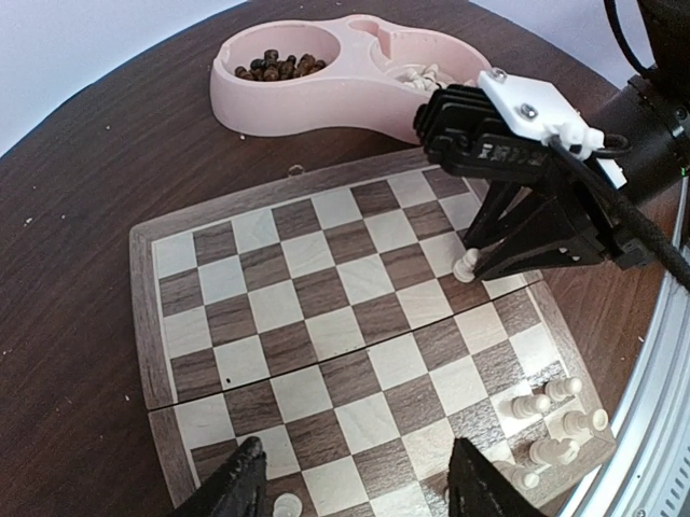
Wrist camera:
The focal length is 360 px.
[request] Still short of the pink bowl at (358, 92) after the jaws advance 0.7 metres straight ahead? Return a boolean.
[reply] False
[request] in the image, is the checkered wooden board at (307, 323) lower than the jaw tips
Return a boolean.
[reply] False.
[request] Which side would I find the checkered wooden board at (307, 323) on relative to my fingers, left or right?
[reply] Left.
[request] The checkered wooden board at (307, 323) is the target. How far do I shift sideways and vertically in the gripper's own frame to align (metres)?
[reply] Left by 0.032 metres, down by 0.036 metres.
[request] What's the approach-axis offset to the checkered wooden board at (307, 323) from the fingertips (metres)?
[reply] 0.126 metres.
